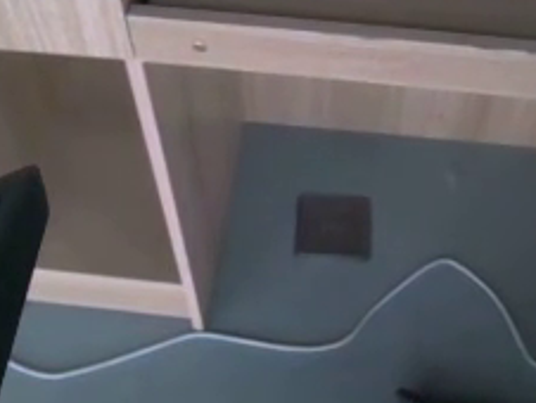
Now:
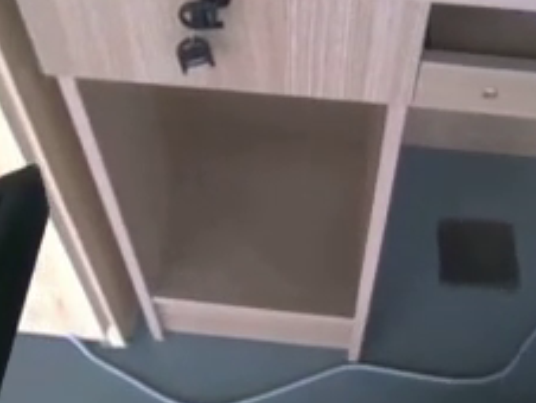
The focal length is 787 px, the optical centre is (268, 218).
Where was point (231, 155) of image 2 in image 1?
[85, 130]
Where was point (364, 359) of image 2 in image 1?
[208, 327]
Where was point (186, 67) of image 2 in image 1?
out of view
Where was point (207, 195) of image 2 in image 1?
[58, 168]
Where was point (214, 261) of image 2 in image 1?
[59, 231]
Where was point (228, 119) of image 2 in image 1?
[86, 97]
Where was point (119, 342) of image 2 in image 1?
out of view
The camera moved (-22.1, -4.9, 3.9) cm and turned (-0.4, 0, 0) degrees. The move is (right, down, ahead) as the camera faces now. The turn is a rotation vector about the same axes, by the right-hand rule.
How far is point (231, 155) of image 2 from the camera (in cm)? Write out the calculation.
Match in image 1: (85, 130)
Lens distortion: small
Corrected for the turn = (85, 130) rotated by (0.4, 0, 0) degrees = (85, 124)
Shift in x = 85 - 231 = -146 px
Pixels from centre = 85 - 268 = -183 px
Depth = (focal length * move right - pixels from centre * move ahead) / shift = (787 * (-22.1) - (-183) * 3.9) / (-146) = (-17392.7 - (-713.7)) / (-146) = -16679 / (-146) = 114.2 cm
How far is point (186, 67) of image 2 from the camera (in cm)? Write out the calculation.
Match in image 1: out of view, so can't triangulate
Estimated depth: about 56.8 cm
